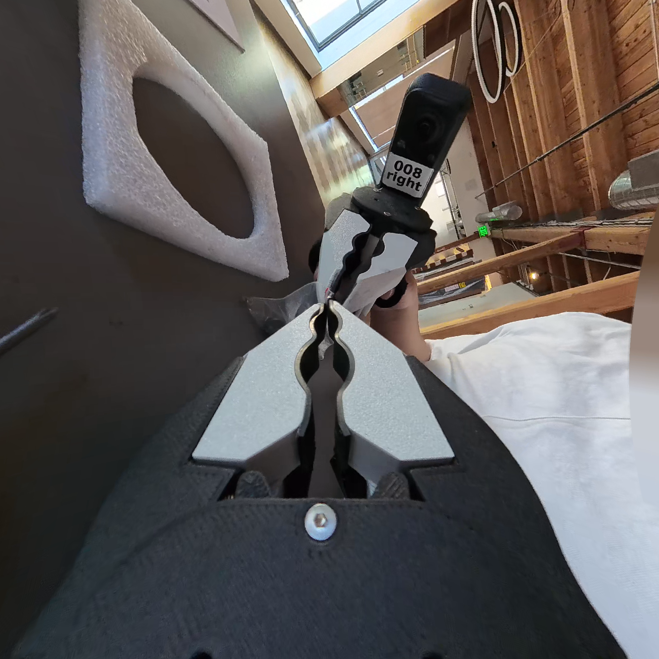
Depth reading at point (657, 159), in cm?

I'd say 197.4 cm.

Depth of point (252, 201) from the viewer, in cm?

I'd estimate 20.7 cm.

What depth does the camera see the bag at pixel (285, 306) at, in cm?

I'd estimate 20.3 cm.

